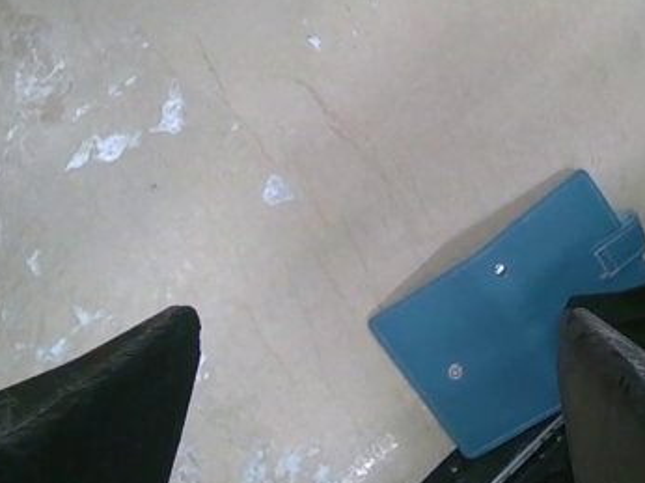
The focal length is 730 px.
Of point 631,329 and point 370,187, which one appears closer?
point 631,329

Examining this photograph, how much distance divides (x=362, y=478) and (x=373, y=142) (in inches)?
7.56

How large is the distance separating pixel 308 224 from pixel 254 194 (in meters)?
0.03

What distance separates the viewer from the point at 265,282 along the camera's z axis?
41.3 centimetres

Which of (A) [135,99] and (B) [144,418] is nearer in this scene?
(B) [144,418]

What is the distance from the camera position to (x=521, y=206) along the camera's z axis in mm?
411

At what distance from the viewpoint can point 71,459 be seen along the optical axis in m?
0.10

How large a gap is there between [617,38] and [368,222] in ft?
0.60

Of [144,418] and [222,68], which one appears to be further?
[222,68]

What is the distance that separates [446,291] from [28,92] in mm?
247

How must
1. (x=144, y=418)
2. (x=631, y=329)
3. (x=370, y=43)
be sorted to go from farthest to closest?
1. (x=370, y=43)
2. (x=631, y=329)
3. (x=144, y=418)

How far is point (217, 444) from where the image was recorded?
42.0 centimetres

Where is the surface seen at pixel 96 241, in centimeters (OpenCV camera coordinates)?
(-12.0, -0.1, 41.0)

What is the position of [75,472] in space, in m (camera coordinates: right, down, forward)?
(-0.032, 0.030, 0.101)

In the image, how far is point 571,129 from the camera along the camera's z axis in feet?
1.34

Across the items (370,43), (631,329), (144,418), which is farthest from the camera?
(370,43)

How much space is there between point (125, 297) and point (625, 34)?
0.32m

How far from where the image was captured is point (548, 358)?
1.312 feet

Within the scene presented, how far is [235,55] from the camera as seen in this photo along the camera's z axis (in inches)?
15.83

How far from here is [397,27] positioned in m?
0.40

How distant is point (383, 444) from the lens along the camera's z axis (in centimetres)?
42.2

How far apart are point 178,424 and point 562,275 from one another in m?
0.30

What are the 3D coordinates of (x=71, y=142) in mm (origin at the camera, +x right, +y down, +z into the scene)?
(-133, -53, 405)
